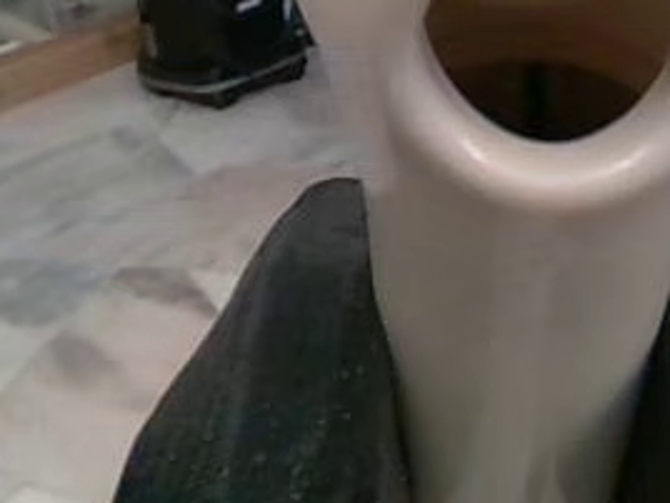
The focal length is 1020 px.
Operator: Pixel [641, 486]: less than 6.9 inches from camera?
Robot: yes
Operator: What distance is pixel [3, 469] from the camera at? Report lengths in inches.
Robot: About 44.8 inches from the camera.
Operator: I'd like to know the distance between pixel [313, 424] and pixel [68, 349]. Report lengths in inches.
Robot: roughly 50.1 inches
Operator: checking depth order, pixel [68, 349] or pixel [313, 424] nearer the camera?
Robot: That's pixel [313, 424].
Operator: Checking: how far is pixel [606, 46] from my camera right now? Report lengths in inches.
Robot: It's about 2.6 inches away.
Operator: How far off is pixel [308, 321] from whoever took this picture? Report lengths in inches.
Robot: Maybe 2.8 inches.
